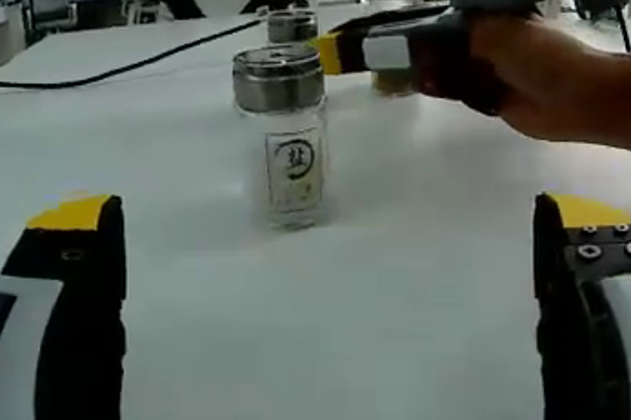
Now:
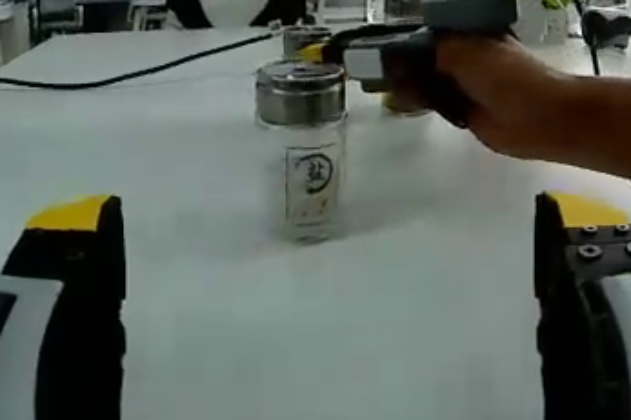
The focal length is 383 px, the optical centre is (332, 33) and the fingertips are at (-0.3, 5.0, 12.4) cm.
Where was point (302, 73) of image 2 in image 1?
[279, 58]
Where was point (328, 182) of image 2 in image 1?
[310, 168]
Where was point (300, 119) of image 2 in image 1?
[279, 104]
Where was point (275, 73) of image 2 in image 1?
[251, 60]
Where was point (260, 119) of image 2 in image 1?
[239, 106]
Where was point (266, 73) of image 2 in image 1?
[242, 60]
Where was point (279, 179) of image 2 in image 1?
[261, 166]
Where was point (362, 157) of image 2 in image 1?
[346, 141]
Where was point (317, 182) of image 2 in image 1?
[298, 168]
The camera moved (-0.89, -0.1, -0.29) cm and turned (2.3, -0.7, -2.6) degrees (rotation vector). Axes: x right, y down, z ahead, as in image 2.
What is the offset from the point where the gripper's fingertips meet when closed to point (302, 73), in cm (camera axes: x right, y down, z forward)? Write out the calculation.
In image 1: (279, 58)
Lens distortion: small
Corrected for the turn = (279, 58) rotated by (-2.3, 0.7, 2.6) degrees = (282, 71)
Parallax in x = 282 − 302 = -20 px
Pixels from centre = 282 − 332 = -50 px
Depth = (focal length × move right − pixels from centre × move ahead) / parallax = (383 × (-0.89) − (-50) × (-0.29)) / (-20) = (-340.87 − 14.5) / (-20) = -355.37 / (-20) = 17.8 cm
Right of the camera = (x − centre x) × depth / focal length = (302 − 332) × 17.8 / 383 = -1.4 cm
Down from the camera = (y − centre y) × depth / focal length = (73 − 33) × 17.8 / 383 = 1.9 cm
From the fingertips = (right, down, depth) − fingertips = (-1.4, 1.9, 17.8) − (-0.3, 5.0, 12.4) = (-1.1, -3.1, 5.4) cm
Between the fingers? no
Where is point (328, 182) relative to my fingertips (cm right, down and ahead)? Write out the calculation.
In image 1: (310, 168)
Lens distortion: small
Corrected for the turn = (310, 168) rotated by (-2.3, 0.7, 2.6) degrees = (308, 184)
Parallax in x = 308 − 328 = -20 px
Pixels from centre = 308 − 332 = -24 px
Depth = (focal length × move right − pixels from centre × move ahead) / parallax = (383 × (-0.89) − (-24) × (-0.29)) / (-20) = (-340.87 − 6.96) / (-20) = -347.83 / (-20) = 17.4 cm
Right of the camera ≈ -0.2 cm
Down from the camera ≈ 7.2 cm
From the fingertips = (right, down, depth) − fingertips = (-0.2, 7.2, 17.4) − (-0.3, 5.0, 12.4) = (0.1, 2.2, 5.0) cm
Between the fingers? no
